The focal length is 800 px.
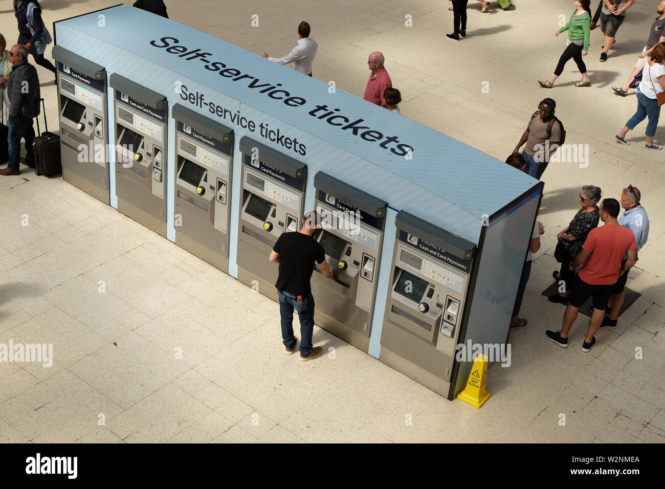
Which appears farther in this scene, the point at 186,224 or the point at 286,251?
the point at 186,224

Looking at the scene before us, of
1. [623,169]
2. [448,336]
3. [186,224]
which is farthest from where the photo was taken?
[623,169]

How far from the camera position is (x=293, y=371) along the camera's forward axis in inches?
299

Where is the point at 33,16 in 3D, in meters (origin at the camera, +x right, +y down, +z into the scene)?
(-4.44, -3.39, 11.85)

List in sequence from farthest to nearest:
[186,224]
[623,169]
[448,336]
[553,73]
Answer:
[553,73] → [623,169] → [186,224] → [448,336]

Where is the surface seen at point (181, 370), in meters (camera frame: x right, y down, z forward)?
(-1.42, 1.18, 7.52)

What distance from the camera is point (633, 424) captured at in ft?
23.8

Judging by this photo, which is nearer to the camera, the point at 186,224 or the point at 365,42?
the point at 186,224

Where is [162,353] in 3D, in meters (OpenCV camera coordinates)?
(-1.64, 1.05, 7.70)

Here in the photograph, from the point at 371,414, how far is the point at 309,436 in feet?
2.04

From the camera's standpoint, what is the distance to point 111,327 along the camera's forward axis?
796cm

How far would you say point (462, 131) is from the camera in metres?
11.9

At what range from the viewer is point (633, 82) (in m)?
12.8

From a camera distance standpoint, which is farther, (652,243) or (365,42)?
(365,42)

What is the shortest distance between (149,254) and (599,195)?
4.90 metres

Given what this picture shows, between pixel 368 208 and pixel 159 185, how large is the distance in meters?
2.95

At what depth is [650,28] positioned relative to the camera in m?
15.9

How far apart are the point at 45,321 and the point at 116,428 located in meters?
1.70

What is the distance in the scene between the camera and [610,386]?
7.68 meters

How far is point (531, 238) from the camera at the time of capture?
24.4 feet

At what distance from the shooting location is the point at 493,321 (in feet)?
24.5
